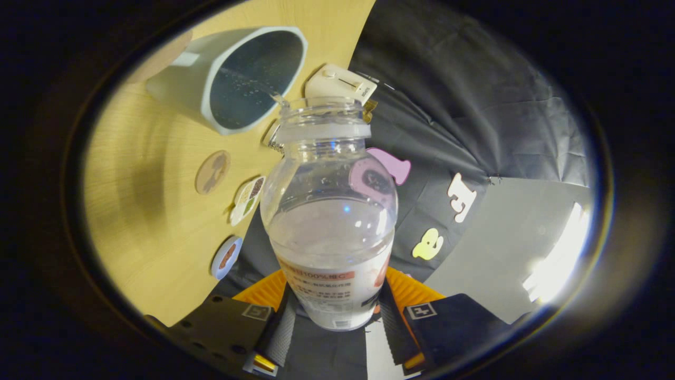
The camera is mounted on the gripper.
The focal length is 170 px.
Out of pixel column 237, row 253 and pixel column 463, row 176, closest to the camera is pixel column 237, row 253.
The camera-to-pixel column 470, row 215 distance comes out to 111.1 cm.
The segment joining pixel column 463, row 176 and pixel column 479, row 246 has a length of 74.9 cm.
